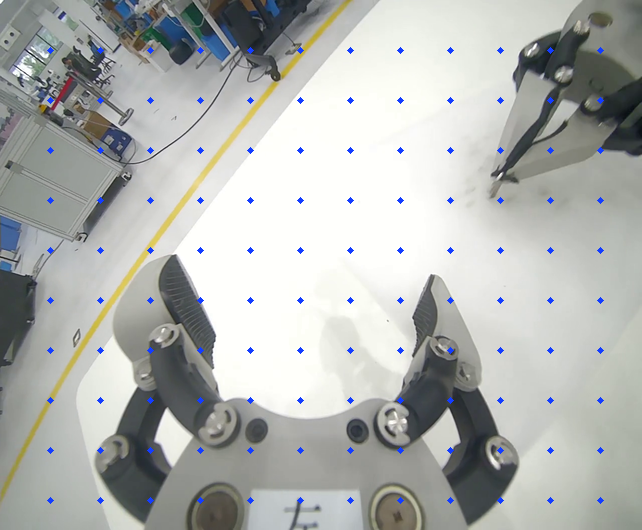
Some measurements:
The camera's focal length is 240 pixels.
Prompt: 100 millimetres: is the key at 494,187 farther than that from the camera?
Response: yep

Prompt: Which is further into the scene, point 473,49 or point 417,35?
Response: point 417,35

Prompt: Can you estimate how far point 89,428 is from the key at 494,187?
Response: 625 millimetres

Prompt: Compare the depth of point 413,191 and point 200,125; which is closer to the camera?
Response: point 413,191

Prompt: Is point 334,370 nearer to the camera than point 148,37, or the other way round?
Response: point 334,370

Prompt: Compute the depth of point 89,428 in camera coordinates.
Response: 345 millimetres

